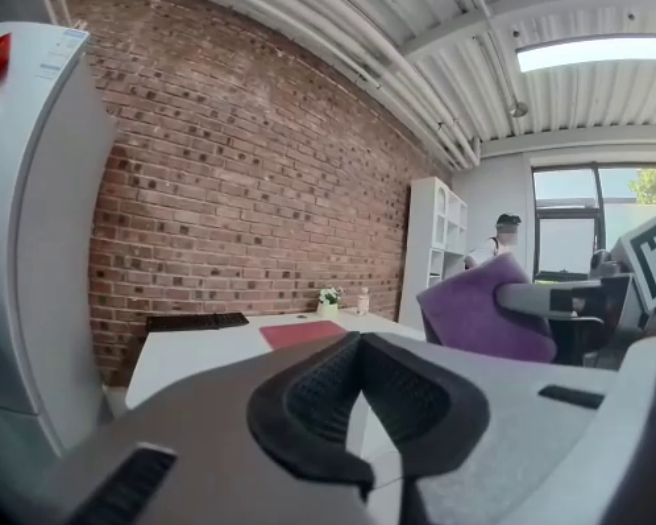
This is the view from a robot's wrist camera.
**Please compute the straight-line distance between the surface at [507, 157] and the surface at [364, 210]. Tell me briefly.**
About 2.46 metres, straight-line.

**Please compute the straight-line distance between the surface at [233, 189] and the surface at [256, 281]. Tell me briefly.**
About 0.49 metres, straight-line.

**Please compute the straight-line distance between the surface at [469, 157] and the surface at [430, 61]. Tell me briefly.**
About 1.36 metres, straight-line.

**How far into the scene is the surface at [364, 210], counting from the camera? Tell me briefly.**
Roughly 1.48 metres.

